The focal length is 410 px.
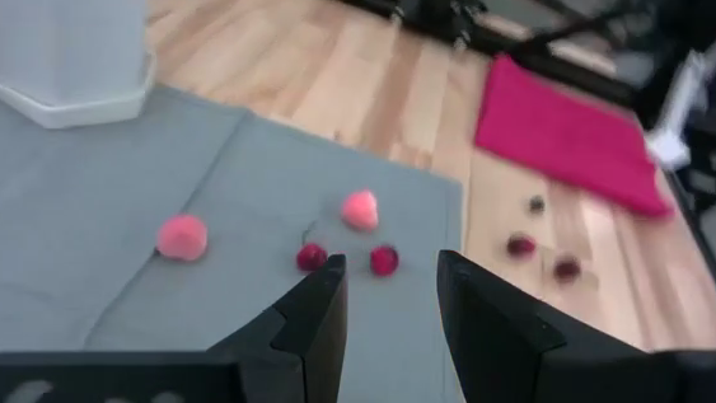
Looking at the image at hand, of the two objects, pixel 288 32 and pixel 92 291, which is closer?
pixel 92 291

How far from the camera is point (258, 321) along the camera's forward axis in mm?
69

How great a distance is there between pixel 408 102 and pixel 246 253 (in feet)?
0.973

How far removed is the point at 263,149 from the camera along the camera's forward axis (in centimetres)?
38.3

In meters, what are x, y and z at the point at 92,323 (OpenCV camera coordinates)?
(-0.159, 0.073, 0.243)

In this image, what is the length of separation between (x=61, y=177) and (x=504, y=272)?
36.5 cm

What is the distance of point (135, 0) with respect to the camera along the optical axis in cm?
30.1

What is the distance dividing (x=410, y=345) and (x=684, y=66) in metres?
0.613

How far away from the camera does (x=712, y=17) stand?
0.566m

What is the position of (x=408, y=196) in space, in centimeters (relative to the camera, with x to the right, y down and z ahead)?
(4.8, -0.5, 39.4)

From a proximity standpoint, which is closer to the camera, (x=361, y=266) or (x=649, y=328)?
(x=361, y=266)

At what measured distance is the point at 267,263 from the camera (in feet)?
0.998

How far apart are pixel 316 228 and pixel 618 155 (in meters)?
0.432

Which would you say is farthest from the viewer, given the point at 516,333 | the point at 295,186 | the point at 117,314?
the point at 295,186

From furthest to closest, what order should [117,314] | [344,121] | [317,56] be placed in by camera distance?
1. [317,56]
2. [344,121]
3. [117,314]

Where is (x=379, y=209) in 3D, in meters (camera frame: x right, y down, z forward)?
(0.019, 0.007, 0.373)

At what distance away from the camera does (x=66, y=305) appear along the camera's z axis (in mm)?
245

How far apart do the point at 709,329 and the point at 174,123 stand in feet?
1.738

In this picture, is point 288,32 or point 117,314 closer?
point 117,314

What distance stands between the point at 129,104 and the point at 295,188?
159mm

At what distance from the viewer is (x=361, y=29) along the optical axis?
0.605 metres

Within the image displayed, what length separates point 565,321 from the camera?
2.66 inches

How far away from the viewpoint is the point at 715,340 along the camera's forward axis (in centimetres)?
37.8
